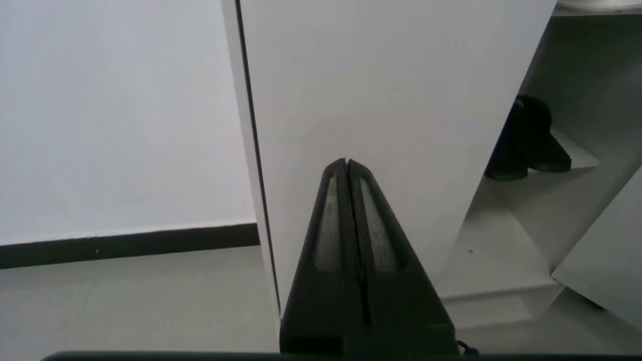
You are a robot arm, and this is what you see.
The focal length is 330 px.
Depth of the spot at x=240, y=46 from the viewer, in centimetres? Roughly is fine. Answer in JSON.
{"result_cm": 23}

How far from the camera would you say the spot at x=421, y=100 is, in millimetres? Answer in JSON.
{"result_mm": 291}

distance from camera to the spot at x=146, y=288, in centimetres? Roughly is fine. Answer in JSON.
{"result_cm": 72}

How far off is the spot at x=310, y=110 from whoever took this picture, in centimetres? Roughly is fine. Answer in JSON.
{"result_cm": 28}

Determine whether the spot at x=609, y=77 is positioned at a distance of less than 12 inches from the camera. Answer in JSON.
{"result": false}

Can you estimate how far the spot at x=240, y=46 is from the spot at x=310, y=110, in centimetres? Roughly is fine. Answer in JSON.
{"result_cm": 8}

